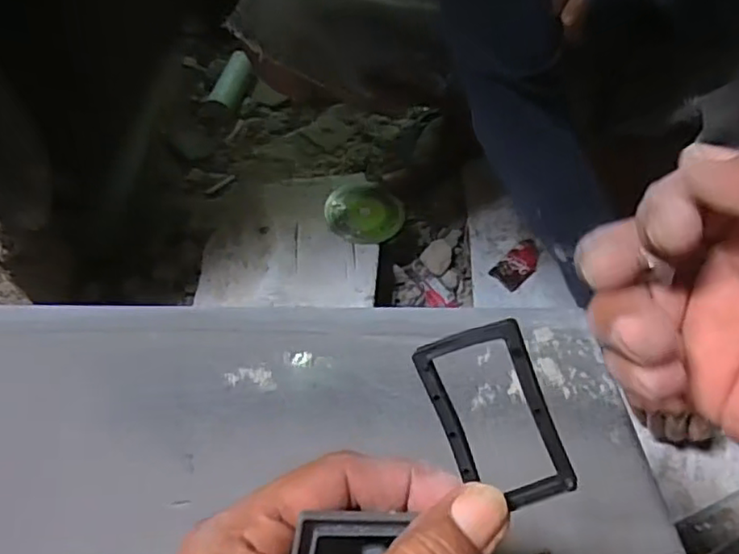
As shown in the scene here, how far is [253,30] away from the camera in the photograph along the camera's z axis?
0.593m

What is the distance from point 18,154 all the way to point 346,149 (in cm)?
49.3

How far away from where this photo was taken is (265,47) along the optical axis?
1.969ft

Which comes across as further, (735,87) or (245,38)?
(245,38)

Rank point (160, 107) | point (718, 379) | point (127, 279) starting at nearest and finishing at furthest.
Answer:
point (718, 379), point (127, 279), point (160, 107)

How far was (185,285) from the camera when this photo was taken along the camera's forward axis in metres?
0.887

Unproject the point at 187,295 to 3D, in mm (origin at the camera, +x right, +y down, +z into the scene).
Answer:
(-251, 25, 875)

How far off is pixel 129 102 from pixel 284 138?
0.245 meters

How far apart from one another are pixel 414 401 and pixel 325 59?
0.368m

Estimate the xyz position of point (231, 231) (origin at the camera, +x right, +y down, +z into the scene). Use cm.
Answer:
(-18.2, -6.1, 84.0)

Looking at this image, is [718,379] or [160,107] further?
[160,107]

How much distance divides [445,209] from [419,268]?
0.473 feet

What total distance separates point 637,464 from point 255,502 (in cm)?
24.7

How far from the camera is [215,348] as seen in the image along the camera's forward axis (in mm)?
403

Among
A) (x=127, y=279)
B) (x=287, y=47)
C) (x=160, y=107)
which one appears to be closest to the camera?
(x=287, y=47)

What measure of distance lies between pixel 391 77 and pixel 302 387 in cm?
37.3

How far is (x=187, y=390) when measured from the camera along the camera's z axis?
38.1 cm

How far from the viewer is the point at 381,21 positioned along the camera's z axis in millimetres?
591

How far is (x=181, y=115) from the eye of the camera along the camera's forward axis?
1.085 m

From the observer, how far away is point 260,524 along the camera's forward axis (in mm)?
195

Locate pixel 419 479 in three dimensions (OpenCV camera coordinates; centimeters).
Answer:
(1.7, 6.7, 21.2)

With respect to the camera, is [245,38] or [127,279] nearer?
[245,38]

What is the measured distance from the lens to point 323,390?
0.383m
